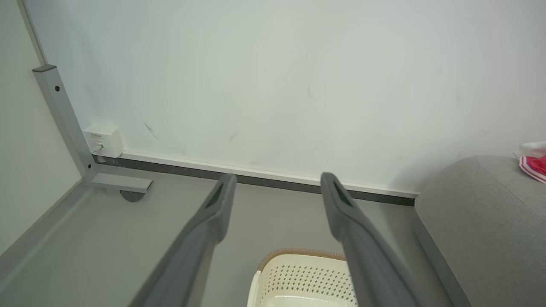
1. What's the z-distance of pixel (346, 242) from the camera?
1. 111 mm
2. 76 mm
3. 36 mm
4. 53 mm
2
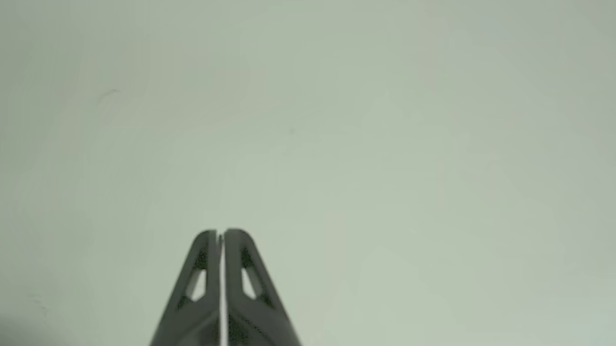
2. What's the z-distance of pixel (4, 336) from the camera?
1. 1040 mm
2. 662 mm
2
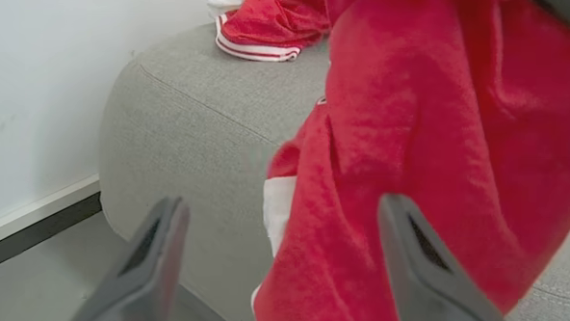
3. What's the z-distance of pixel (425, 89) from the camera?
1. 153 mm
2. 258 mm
1
